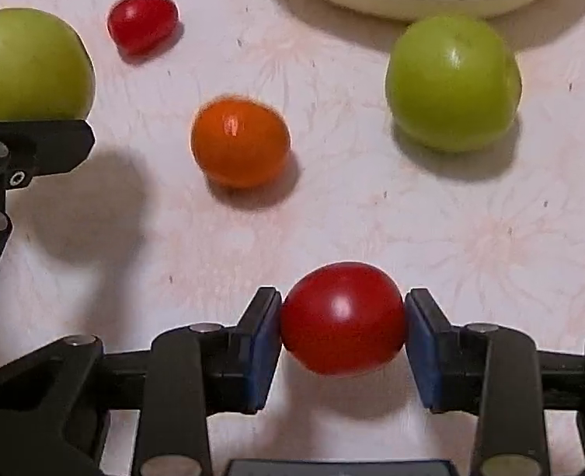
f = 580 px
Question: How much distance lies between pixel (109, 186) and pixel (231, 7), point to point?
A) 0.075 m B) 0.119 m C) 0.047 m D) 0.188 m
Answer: B)

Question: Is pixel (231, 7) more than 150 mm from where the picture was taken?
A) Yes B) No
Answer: A)

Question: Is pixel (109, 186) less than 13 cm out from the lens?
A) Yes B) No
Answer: B)

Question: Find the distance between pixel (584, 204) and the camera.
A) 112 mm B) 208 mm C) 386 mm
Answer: B)

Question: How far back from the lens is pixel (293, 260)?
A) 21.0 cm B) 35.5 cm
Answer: A)

